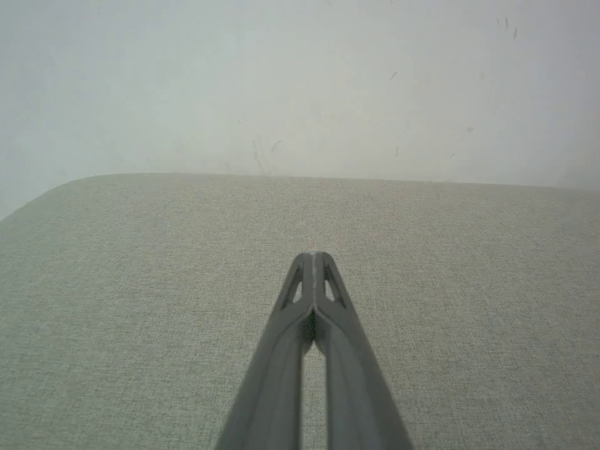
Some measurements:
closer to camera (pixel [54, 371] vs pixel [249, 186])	pixel [54, 371]
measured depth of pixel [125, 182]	17.0in
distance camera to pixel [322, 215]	13.2in
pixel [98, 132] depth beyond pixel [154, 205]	7.7in
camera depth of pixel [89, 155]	23.2in
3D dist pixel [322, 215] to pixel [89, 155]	19.8in
